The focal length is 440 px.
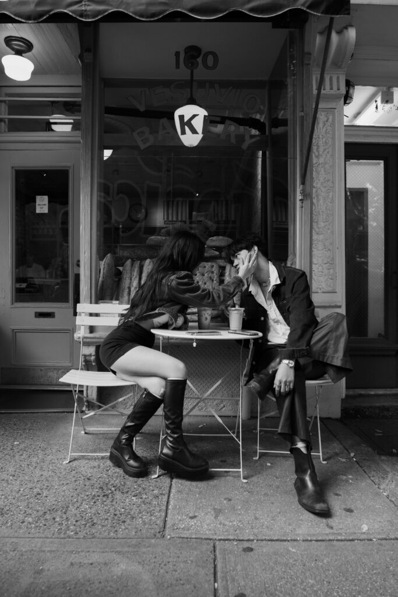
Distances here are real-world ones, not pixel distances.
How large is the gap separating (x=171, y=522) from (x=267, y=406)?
81.7 inches

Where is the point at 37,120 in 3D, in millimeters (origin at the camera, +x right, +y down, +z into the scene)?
(-1902, -2091, 5184)

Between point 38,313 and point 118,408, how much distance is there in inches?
64.6

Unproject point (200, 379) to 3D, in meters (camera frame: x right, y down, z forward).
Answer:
(0.01, 0.80, 4.36)

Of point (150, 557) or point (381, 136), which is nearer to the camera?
point (150, 557)

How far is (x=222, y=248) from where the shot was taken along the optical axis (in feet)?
16.6

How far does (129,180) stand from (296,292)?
8.98 feet

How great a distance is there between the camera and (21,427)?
398cm

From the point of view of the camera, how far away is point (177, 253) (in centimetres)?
297

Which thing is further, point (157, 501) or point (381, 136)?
point (381, 136)

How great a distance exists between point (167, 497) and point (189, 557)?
624 mm

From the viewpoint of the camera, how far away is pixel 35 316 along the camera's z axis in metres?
5.20

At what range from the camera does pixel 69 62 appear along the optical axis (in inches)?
195

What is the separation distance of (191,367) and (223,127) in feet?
8.97

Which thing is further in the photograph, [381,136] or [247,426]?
[381,136]

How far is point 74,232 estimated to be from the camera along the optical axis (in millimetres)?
5246

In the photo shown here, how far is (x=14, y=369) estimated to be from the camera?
5160mm

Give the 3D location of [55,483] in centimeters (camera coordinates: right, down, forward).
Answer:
(-95, 122, 292)

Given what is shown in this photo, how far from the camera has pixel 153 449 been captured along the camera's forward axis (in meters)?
3.47

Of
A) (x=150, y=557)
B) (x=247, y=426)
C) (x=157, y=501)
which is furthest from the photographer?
(x=247, y=426)

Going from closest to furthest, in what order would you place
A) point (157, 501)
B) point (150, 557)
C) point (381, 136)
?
1. point (150, 557)
2. point (157, 501)
3. point (381, 136)

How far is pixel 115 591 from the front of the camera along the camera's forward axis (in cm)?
189

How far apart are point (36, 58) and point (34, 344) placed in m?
3.22
